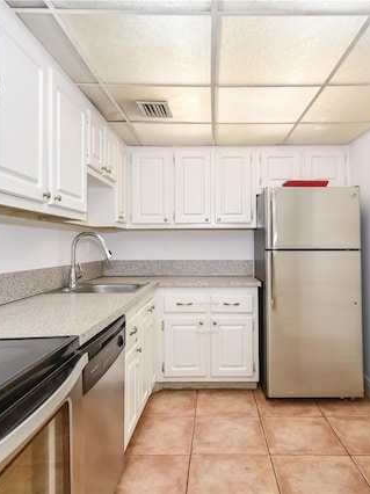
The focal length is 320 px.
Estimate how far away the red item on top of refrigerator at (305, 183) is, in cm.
263.1
